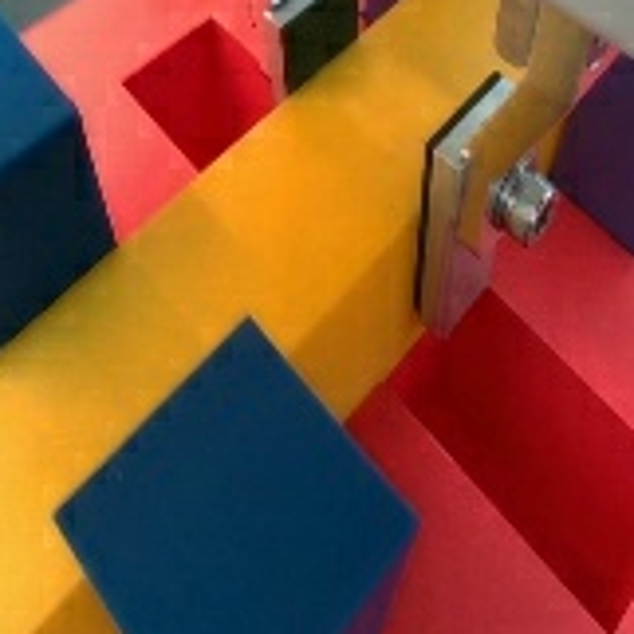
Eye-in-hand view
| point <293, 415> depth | 0.075 m. |
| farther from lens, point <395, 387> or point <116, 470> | Point <395, 387>. |
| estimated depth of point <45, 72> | 0.100 m. |
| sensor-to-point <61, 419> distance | 0.100 m. |
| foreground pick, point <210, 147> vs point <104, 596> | Point <104, 596>. |
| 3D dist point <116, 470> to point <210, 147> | 0.162 m. |
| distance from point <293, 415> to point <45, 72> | 0.060 m. |
